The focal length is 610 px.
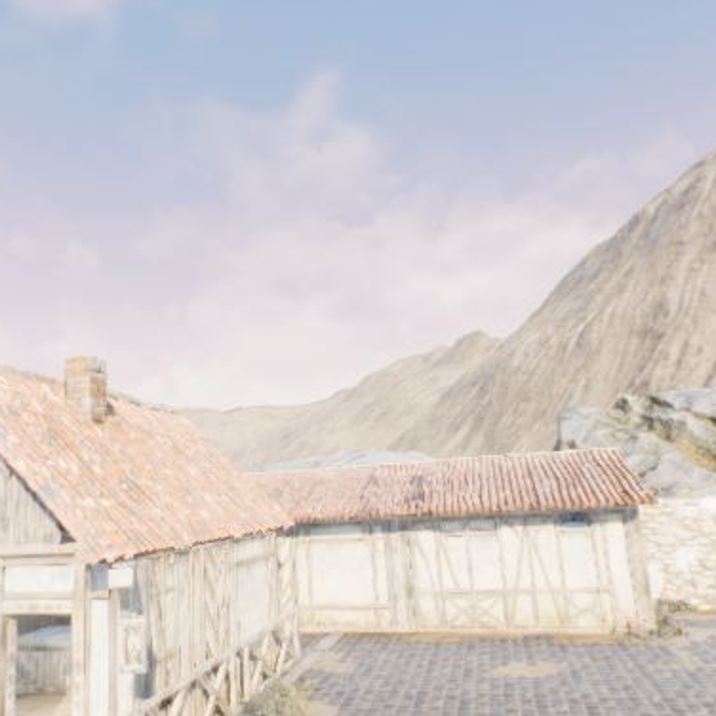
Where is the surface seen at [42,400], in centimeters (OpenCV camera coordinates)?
(-531, 75, 979)

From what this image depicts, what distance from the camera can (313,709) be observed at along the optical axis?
10165 millimetres

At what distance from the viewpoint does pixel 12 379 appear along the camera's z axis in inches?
377

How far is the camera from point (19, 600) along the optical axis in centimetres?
809

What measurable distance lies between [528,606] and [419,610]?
2682mm

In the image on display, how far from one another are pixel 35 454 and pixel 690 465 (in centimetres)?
2057

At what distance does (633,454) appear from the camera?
23.7 metres

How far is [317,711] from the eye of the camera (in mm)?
10063

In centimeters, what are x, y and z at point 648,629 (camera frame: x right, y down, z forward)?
(658, 627, 1422)

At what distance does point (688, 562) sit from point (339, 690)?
452 inches

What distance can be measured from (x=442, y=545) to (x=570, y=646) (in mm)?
3673

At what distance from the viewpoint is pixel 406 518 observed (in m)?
16.2

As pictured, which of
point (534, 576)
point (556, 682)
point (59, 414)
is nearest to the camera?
point (59, 414)

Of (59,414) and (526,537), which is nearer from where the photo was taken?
(59,414)

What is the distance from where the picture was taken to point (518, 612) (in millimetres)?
15217

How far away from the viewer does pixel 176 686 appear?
7901 millimetres

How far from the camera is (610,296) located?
69.2 meters

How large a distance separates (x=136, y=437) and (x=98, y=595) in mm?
4107

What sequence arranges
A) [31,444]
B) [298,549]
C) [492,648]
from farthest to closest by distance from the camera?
[298,549] > [492,648] > [31,444]

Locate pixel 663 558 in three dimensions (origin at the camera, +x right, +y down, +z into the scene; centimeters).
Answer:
(854, 575, 1768)

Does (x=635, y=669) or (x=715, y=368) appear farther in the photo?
(x=715, y=368)

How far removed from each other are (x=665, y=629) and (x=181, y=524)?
38.3 ft
